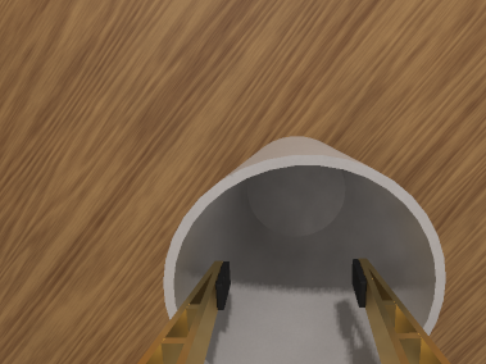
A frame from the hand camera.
[INFO] the surface at (3,196) lateral side relative to the gripper: left
[INFO] TCP to the surface at (41,362) along tool axis: 0.079 metres
[INFO] gripper lateral delta to the cup: right by 0.006 metres
[INFO] Camera frame vertical offset sign from the tool axis for the surface at (41,362): down
[INFO] the cup depth: 0.182 metres
[INFO] the surface at (41,362) left or right of hand: left
[INFO] gripper advance needed to reach the surface at (3,196): 0.080 metres
